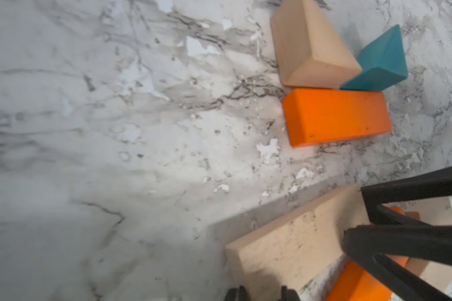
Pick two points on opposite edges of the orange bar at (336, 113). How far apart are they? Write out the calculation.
Physical size ≈ 2.9 cm
Opposite edges: (333, 90), (340, 140)
Apparent size = sqrt((340 - 333)^2 + (140 - 90)^2) = 50 px
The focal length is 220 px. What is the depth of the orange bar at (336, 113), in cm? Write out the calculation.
Depth = focal length * physical size / apparent size = 220 * 2.9 / 50 = 12.8 cm
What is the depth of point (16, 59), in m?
0.076
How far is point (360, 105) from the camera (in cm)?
15.0
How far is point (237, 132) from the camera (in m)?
0.116
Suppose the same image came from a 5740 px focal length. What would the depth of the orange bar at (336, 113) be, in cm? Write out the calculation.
Depth = focal length * physical size / apparent size = 5740 * 2.9 / 50 = 332.9 cm
